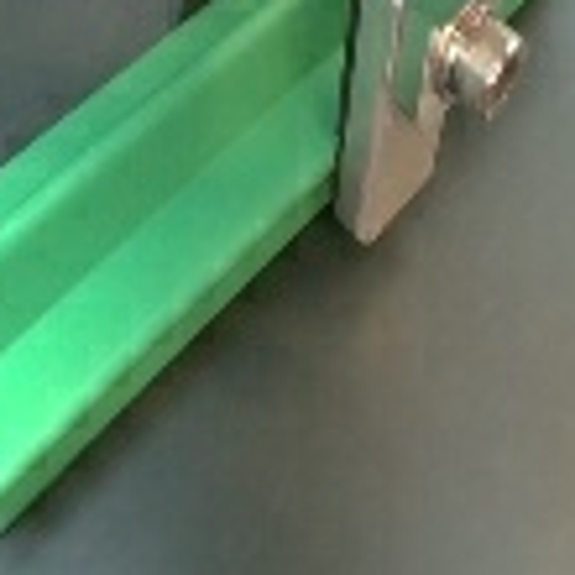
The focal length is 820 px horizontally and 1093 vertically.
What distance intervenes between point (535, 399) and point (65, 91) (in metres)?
0.100

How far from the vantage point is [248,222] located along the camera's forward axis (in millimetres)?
139

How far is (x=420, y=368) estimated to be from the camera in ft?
0.466

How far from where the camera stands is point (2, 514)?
0.401 feet

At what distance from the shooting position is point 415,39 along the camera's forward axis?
12.0 centimetres

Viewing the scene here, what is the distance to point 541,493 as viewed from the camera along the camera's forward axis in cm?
13.3

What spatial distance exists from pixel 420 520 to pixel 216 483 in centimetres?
3.2

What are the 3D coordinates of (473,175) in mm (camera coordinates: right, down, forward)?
(36, -17, 162)

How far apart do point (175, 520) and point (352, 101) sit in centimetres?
5.7

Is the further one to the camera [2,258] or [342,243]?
[342,243]

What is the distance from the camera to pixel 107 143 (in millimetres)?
125

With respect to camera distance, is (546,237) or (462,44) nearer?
(462,44)

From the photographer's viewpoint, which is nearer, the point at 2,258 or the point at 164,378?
the point at 2,258

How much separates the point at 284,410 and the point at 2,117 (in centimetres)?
7.3

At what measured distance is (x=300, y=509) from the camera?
0.129 meters

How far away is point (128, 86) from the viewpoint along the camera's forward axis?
131 mm

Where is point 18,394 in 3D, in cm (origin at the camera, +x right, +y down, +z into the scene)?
(-4.1, 1.2, 12.2)

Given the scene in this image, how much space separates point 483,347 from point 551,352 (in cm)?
1.2

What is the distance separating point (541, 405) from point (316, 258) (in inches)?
1.69

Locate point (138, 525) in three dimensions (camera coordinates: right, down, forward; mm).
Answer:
(-23, 28, 126)

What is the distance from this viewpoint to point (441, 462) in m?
0.135
